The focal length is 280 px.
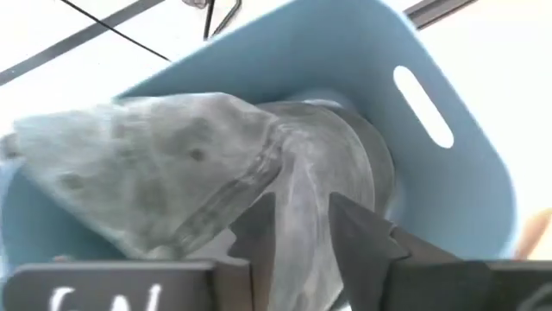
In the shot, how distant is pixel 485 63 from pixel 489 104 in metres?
0.04

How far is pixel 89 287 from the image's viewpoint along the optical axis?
0.04 meters

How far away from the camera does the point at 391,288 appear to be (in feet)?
0.20

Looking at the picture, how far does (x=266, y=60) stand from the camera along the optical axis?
0.20 metres

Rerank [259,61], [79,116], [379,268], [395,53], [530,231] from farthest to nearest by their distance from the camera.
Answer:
[530,231] → [259,61] → [395,53] → [79,116] → [379,268]

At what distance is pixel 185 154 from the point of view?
0.488 feet

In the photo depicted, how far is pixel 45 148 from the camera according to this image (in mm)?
140

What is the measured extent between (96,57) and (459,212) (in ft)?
5.09

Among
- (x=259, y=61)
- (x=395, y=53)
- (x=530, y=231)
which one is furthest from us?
(x=530, y=231)

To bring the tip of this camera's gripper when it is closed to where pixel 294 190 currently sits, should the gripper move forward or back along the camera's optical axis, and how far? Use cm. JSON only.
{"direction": "forward", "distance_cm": 3.8}

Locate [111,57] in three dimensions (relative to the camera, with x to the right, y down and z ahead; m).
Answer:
(-0.769, -0.465, 1.276)

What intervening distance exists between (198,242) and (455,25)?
32.3 cm

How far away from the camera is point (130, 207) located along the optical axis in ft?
0.47

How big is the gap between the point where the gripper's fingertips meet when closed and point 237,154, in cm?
5.8

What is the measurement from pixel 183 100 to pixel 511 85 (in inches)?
12.23

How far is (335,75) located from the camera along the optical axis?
0.788 ft

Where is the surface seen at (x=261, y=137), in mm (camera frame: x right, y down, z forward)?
(-9, -11, 153)

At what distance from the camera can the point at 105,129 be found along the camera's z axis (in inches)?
5.46

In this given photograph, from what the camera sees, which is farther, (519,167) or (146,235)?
(519,167)

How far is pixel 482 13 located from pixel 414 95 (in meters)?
0.18

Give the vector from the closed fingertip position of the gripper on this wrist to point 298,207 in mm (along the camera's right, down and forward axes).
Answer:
(1, 7, 38)

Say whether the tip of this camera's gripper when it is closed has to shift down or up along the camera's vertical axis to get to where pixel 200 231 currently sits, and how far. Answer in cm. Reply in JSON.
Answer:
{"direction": "down", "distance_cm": 2.1}

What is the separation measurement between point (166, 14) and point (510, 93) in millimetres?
1372

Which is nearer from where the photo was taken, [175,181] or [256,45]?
[175,181]

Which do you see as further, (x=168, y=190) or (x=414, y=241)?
(x=168, y=190)

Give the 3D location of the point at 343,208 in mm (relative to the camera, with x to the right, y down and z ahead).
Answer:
(20, 16, 87)

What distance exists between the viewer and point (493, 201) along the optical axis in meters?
0.15
